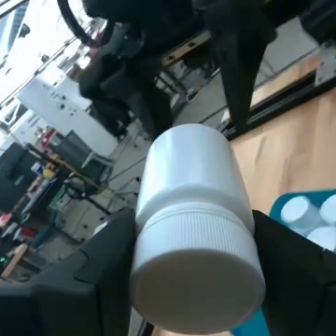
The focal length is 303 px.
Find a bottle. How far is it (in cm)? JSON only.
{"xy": [191, 188], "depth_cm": 8.9}
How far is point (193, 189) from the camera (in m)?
0.089
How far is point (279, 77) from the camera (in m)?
0.754
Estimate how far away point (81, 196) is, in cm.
235.3
